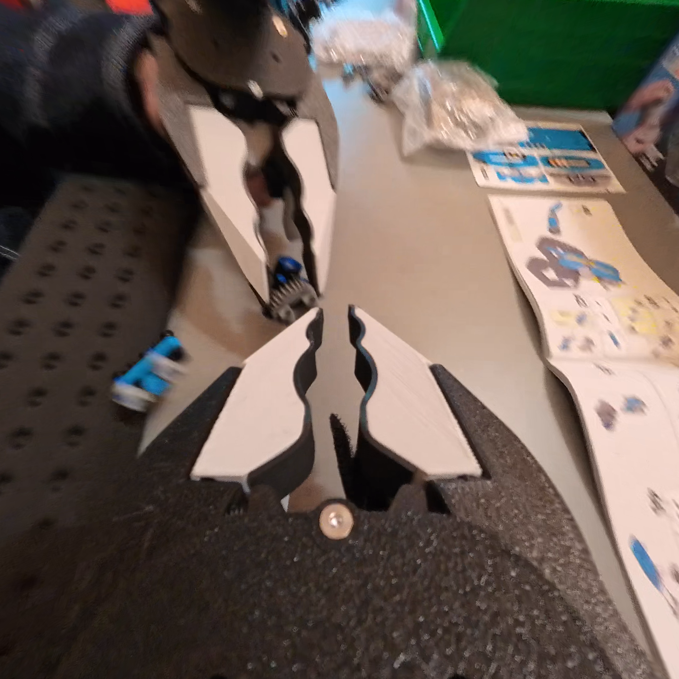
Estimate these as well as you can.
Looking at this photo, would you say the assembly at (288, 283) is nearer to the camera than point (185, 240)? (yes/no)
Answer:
yes
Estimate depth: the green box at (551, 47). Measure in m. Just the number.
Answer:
0.327
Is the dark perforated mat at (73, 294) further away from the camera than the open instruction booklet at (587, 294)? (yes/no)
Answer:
no
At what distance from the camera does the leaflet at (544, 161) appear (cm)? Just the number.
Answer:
33.1
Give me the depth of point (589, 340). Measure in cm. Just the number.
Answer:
21.4
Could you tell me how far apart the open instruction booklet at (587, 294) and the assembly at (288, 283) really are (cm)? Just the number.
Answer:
24.3
